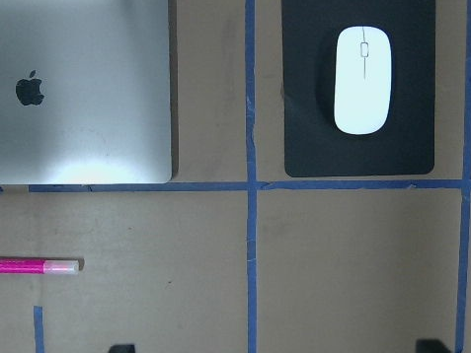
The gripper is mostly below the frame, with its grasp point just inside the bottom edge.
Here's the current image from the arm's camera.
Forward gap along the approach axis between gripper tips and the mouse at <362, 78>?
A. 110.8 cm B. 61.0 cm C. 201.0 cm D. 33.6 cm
D
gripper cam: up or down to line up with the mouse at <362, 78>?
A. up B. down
A
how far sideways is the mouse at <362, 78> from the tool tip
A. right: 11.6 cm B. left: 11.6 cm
A
